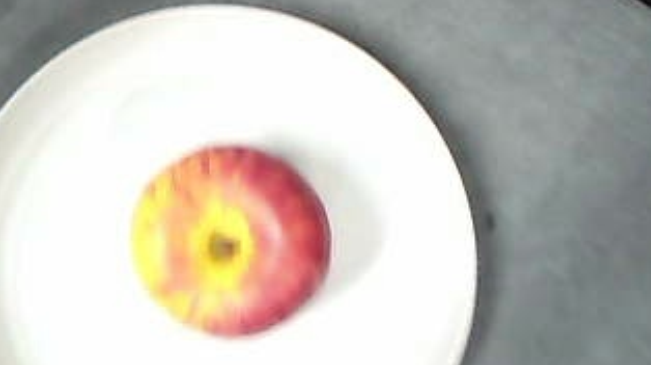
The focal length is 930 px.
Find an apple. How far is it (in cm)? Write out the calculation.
Position in the image: (233, 235)
Edge pixels: (162, 172), (298, 308)
Apparent span = √((298 - 162)² + (308 - 172)²) = 192 px
Physical span ≈ 6.6 cm
Depth = focal length · physical span / apparent span = 930 · 6.6 / 192 = 32.0 cm
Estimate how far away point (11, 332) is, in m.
0.363
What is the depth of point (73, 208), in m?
0.370
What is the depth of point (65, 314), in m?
0.367
